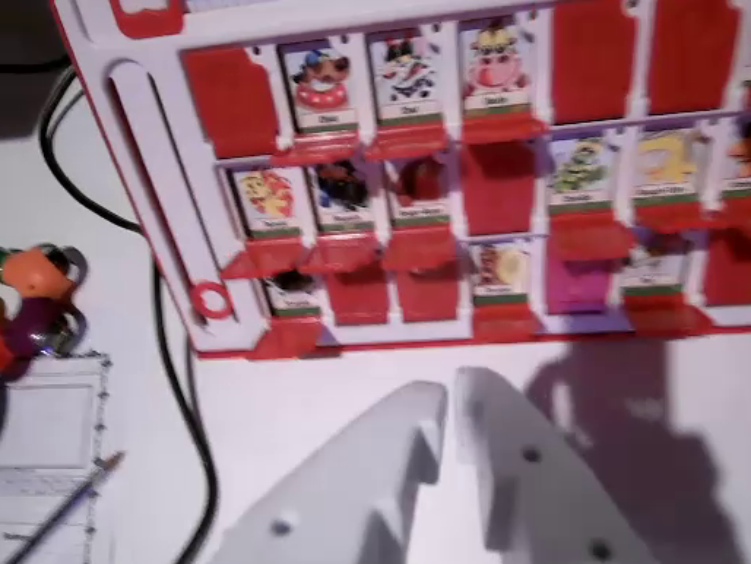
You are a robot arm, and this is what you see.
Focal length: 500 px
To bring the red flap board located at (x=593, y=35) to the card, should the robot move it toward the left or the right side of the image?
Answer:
Left
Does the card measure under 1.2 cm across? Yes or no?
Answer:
No
